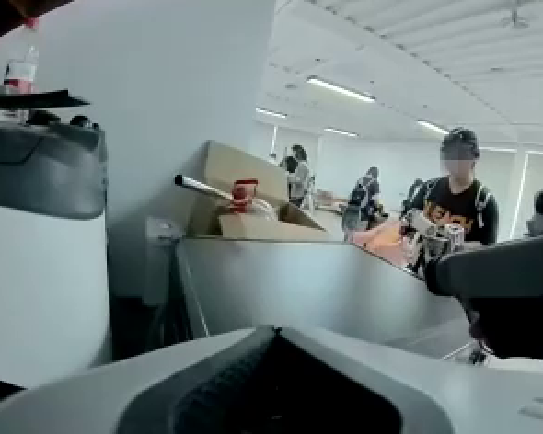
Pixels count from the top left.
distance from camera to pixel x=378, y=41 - 105.3 in.
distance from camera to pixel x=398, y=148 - 231.9 in.
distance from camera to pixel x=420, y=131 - 215.4 in.
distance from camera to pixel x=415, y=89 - 149.5 in.
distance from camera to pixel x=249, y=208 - 43.3 in.
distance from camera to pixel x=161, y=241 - 45.4 in.
